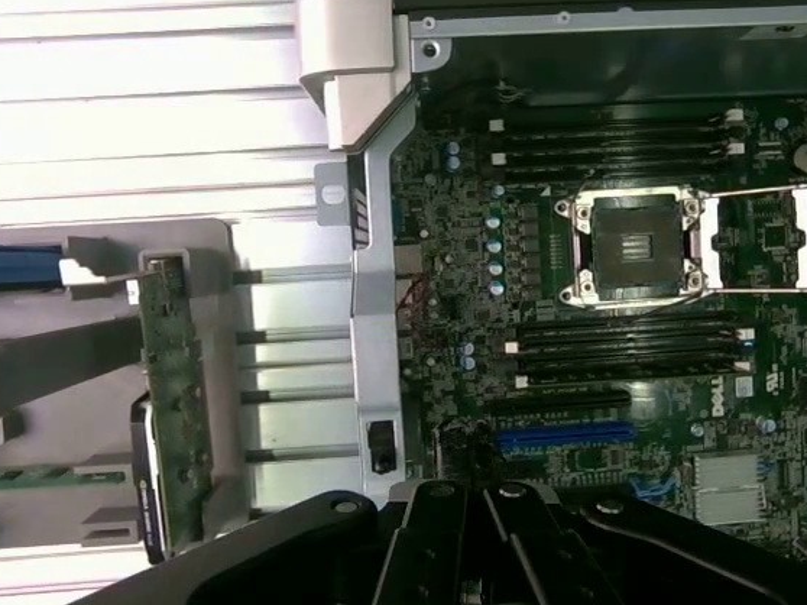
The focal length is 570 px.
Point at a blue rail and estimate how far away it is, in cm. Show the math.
Pixel: (15, 269)
Opposite edges: (20, 246), (20, 290)
Span in pixels = 290 - 246 = 44 px
Actual span: about 2.3 cm
Depth = focal length * actual span / span in pixels = 570 * 2.3 / 44 = 29.8 cm
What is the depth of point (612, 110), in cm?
35.6
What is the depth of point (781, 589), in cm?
7.6
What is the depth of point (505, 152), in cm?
34.9
